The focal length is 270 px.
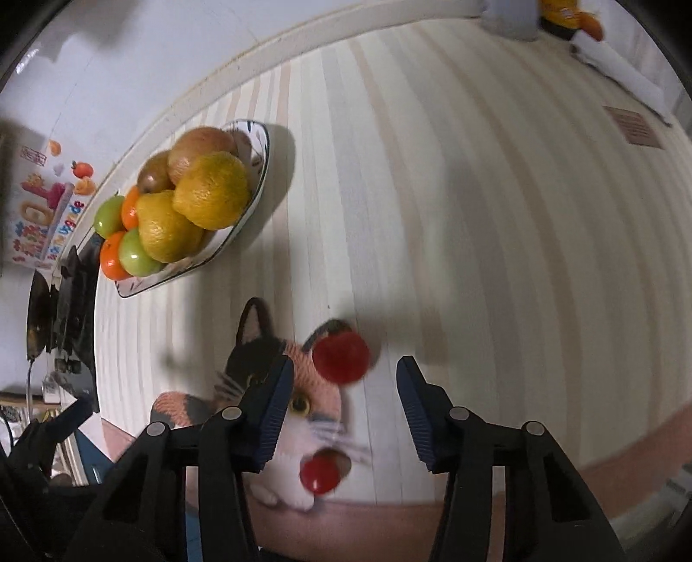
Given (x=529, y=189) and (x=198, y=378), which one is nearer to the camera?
(x=529, y=189)

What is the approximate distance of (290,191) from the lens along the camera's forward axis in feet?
0.656

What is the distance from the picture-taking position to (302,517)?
14.8 cm

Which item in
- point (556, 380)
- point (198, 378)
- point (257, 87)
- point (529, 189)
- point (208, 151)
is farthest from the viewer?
point (257, 87)

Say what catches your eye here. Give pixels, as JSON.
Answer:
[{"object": "white paper", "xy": [623, 69]}, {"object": "patterned oval plate", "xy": [255, 186]}, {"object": "small brown card", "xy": [634, 126]}]

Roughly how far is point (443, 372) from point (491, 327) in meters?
0.037

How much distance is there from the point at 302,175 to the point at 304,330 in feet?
0.401

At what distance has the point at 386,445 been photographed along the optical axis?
14.1 centimetres

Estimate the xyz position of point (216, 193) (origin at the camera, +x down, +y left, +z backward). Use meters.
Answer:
(-0.066, 0.084, -0.153)

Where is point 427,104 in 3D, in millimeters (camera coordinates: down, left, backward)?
(-156, -69, -171)

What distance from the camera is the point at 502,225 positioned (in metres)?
0.139

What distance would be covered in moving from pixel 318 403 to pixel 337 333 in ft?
0.156

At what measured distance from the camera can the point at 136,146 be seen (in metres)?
0.319

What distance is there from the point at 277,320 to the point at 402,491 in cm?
14.4

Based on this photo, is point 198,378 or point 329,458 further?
point 198,378

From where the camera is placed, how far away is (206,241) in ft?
0.695

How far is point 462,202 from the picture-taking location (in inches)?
5.94

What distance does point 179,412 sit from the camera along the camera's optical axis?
208mm
